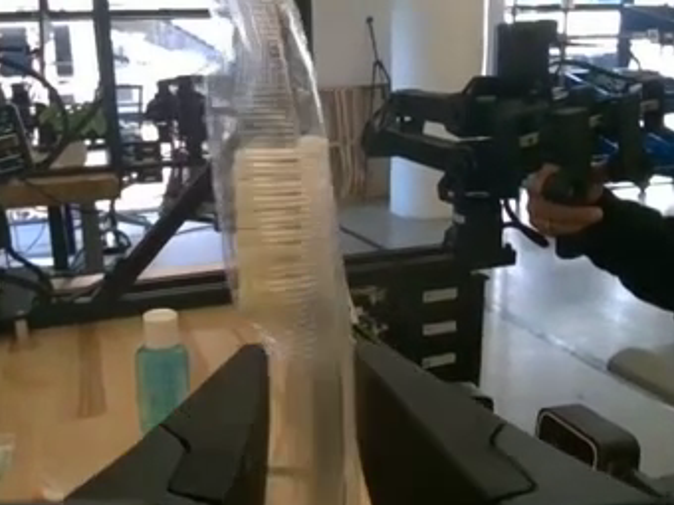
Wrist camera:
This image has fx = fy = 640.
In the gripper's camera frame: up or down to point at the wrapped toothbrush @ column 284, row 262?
Up.
